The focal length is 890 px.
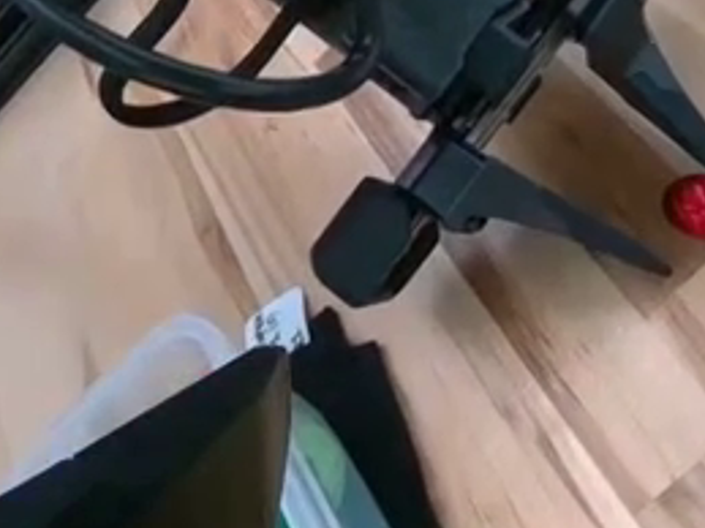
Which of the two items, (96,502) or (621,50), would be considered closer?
(96,502)

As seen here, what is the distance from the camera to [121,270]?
48.8 cm

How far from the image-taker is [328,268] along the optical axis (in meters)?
0.299

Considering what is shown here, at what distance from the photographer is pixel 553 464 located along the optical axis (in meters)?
0.298

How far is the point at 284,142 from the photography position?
442 mm

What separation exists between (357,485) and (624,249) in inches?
4.91

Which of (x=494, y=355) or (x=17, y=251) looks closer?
(x=494, y=355)

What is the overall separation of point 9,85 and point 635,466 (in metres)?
0.516

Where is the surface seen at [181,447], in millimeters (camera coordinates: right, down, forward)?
(-15, 16, 80)

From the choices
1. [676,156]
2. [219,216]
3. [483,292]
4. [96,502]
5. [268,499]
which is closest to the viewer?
[96,502]

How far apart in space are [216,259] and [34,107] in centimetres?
24.6

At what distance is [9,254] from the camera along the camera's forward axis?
564 mm

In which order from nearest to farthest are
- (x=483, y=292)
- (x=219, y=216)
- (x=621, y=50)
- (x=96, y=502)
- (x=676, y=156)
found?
(x=96, y=502) < (x=621, y=50) < (x=676, y=156) < (x=483, y=292) < (x=219, y=216)

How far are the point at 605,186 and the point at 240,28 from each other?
0.258 metres

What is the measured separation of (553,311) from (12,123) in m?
0.444

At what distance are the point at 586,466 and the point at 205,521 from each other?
0.232m

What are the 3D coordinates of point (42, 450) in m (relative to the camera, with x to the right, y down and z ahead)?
(-0.109, 0.066, 0.331)

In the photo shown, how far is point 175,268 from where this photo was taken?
18.15 inches

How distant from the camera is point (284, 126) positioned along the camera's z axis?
44.7 centimetres

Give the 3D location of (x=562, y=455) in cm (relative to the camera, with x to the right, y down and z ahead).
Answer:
(7.2, 6.5, 29.7)

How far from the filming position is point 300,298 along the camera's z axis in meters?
0.395

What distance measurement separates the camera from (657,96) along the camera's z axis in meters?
0.285

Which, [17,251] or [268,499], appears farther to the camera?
[17,251]
